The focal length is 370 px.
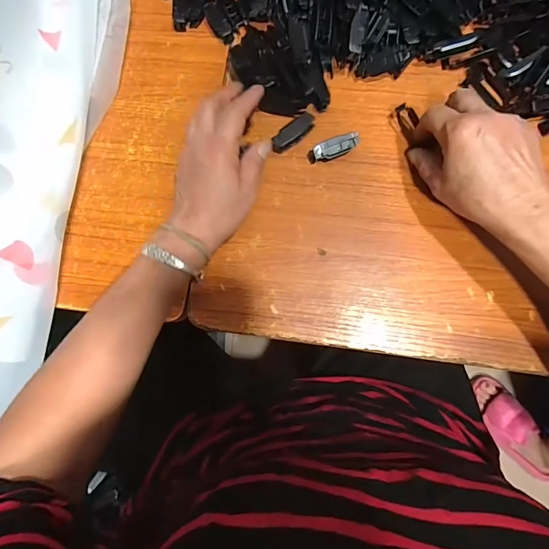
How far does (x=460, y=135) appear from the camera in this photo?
288 millimetres

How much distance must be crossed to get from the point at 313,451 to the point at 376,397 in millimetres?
132

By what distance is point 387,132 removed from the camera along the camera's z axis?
376 millimetres

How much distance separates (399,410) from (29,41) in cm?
54.8

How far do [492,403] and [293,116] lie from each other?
79.5cm

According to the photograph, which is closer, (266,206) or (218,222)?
(218,222)

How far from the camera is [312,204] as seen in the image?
1.208 feet

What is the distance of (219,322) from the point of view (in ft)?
1.171

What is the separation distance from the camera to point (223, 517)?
0.244 metres

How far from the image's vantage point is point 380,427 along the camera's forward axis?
0.374 metres

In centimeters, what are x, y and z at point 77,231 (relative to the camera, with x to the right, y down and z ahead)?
(-20.0, -4.4, 37.2)

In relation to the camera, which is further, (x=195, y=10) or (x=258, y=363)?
(x=258, y=363)

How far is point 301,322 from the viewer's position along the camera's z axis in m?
0.355

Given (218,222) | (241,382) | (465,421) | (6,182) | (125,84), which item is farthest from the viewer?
(241,382)

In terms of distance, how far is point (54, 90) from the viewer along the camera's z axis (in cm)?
38.9

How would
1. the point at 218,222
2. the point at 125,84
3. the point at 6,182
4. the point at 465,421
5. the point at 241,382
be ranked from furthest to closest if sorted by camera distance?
the point at 241,382
the point at 465,421
the point at 125,84
the point at 6,182
the point at 218,222

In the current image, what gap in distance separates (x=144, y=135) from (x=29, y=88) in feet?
0.410

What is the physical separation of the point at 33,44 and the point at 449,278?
0.485m

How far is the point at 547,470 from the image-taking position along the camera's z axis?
0.818 metres

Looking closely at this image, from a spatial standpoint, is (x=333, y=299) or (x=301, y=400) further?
(x=301, y=400)

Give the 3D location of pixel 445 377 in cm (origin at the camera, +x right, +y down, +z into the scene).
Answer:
(18.9, 11.2, 43.3)

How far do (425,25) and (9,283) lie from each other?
455mm

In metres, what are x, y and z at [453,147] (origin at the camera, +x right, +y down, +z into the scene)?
(0.142, -0.102, 0.294)
